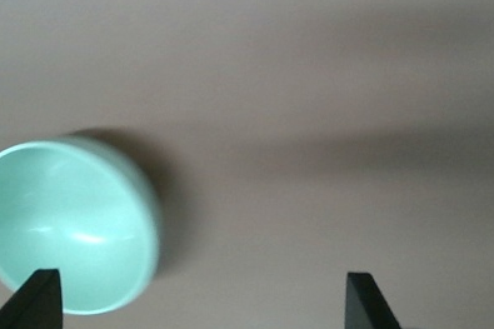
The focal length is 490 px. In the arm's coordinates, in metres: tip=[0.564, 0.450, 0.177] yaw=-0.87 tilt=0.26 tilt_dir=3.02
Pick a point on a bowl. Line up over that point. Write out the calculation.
Bowl: pixel (64, 225)
Spot straight below the gripper: (272, 120)
Offset right in the picture ~ -0.154 m
Offset up in the picture ~ -0.086 m
Picture right, in the arm's axes = (cos(yaw), sin(yaw)) = (cos(-0.87), sin(-0.87)) = (0.645, -0.764)
Picture up, in the arm's axes = (-sin(yaw), cos(yaw)) = (0.764, 0.645)
Move = offset right * picture right + offset up * picture up = -0.154 * (0.645, -0.764) + (-0.086) * (0.764, 0.645) = (-0.165, 0.062) m
New position = tip + move = (0.564, 0.450) + (-0.165, 0.062) = (0.399, 0.512) m
Length of the move = sqrt((-0.165)**2 + 0.062**2) = 0.176 m
Lined up before the move (within 0.02 m)? 0.176 >= 0.02, so no
